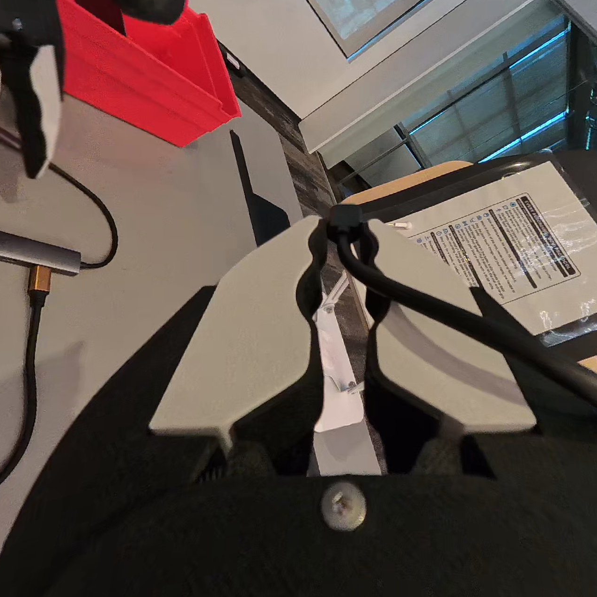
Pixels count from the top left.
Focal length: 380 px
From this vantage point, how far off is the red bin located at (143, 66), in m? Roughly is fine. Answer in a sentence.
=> The distance between the lens and the red bin located at (143, 66) is 0.39 meters.
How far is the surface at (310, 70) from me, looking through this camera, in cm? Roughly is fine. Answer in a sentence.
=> The camera sees the surface at (310, 70) at a depth of 308 centimeters.
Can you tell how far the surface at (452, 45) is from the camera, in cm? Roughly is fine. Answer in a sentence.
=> From where the picture was taken, the surface at (452, 45) is about 272 centimeters away.
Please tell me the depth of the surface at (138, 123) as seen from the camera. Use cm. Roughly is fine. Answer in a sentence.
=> The camera is separated from the surface at (138, 123) by 47 centimeters.
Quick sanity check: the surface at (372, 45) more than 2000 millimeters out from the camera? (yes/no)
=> yes
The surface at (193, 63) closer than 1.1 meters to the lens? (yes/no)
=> yes
